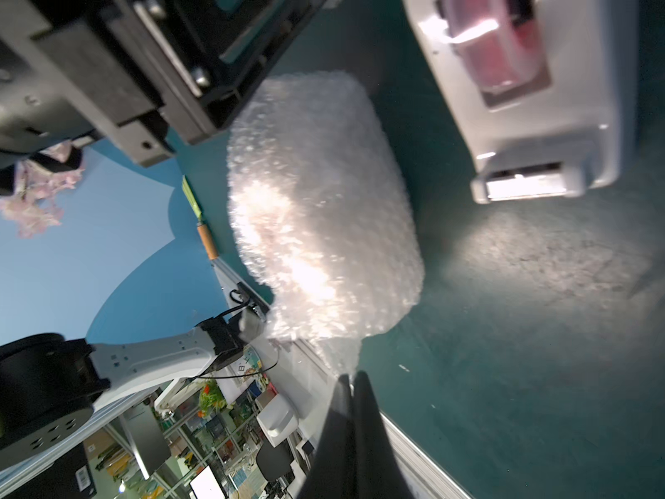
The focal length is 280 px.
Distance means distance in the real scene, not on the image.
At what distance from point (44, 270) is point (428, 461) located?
2.446ft

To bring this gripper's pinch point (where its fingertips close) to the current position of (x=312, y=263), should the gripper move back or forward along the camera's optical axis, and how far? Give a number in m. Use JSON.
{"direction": "forward", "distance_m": 0.039}

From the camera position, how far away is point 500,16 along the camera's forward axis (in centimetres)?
7.8

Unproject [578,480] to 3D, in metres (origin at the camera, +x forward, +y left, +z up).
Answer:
(0.184, -0.166, -0.145)

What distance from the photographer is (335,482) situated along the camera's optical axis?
6.2cm

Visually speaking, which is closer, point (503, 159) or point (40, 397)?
point (503, 159)

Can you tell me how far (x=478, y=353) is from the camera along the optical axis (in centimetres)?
20.2

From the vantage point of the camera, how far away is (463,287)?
0.19m

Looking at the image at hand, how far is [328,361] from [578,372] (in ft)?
0.46

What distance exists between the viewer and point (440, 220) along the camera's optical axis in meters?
0.18

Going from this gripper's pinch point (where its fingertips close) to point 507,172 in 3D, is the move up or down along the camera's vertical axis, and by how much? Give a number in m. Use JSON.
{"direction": "up", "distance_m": 0.076}

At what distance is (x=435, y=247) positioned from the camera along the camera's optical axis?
191mm

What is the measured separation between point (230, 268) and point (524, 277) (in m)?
0.61

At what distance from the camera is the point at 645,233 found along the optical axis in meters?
0.11

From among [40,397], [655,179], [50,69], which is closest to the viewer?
[50,69]

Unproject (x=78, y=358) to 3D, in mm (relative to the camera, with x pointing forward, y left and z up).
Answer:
(361, 311, -125)

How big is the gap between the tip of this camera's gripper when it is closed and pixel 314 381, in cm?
47.4

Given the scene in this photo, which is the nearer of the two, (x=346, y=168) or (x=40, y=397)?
(x=346, y=168)

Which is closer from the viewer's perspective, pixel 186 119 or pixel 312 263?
pixel 186 119

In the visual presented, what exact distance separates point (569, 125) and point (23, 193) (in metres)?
0.78

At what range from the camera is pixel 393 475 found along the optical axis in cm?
6.2

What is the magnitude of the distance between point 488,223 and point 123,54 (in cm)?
17.3

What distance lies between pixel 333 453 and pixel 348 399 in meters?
0.02

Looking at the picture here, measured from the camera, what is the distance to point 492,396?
21.0 centimetres

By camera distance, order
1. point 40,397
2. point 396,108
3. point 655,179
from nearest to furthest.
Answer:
point 655,179, point 396,108, point 40,397

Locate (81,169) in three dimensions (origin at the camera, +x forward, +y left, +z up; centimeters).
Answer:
(56.5, 49.0, 14.7)

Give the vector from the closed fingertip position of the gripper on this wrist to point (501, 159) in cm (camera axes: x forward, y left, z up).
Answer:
(1.3, -6.4, 8.2)
